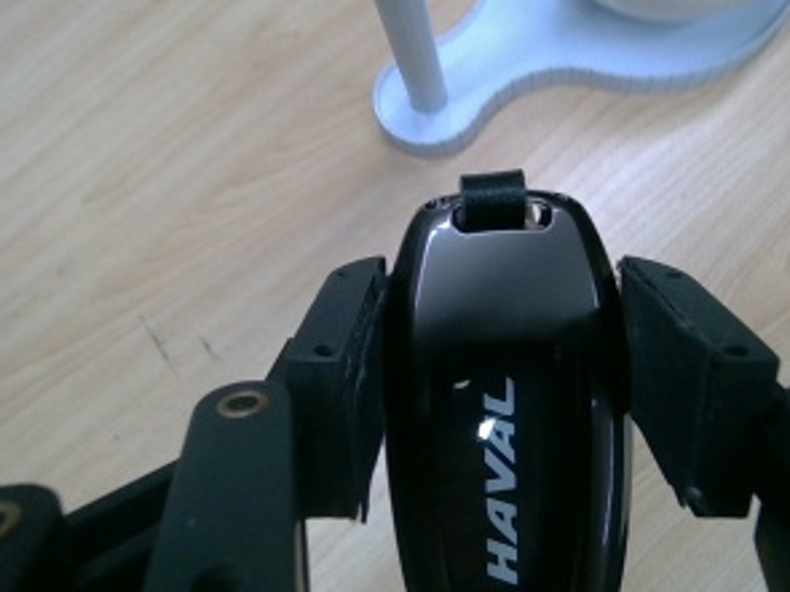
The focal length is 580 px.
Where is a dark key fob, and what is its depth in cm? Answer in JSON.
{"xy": [504, 346], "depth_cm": 9.2}
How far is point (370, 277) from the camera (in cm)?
9.7
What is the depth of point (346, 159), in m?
0.32
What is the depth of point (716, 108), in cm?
29.7
